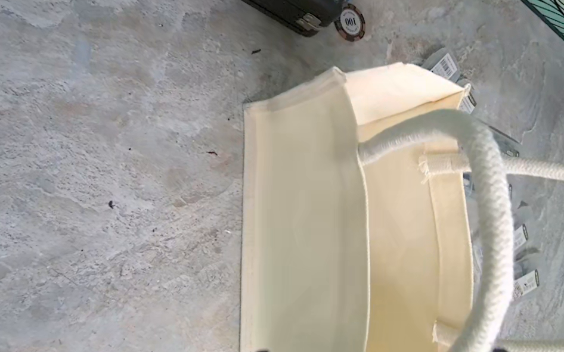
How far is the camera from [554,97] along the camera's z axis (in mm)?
606

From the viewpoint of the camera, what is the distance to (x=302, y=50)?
39.4 centimetres

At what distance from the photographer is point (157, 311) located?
33.0 centimetres

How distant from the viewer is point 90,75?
1.055 ft

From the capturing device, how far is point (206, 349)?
0.341 metres

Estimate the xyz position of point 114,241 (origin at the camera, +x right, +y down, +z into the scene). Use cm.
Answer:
(-11.0, 4.0, 32.2)

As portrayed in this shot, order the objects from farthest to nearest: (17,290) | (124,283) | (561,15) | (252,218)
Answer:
(561,15), (252,218), (124,283), (17,290)

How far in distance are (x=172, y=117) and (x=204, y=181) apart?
5.3 cm

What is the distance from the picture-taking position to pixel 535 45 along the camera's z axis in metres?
0.592

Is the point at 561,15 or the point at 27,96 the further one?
the point at 561,15

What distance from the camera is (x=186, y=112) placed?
13.62 inches

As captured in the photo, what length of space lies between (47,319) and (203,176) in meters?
0.125

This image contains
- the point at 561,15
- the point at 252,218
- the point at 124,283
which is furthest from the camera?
the point at 561,15

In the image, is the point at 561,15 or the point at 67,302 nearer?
the point at 67,302

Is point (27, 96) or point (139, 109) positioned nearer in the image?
point (27, 96)

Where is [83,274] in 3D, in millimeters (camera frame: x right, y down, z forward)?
(-125, 59, 314)

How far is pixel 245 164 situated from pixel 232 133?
2.7 centimetres

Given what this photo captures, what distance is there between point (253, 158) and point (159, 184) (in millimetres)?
74

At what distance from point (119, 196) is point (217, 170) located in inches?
2.73

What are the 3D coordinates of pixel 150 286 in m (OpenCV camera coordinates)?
(-0.088, 0.073, 0.329)

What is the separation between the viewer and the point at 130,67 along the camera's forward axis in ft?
1.089

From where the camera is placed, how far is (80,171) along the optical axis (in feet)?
1.040

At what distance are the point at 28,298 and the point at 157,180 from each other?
0.319 feet
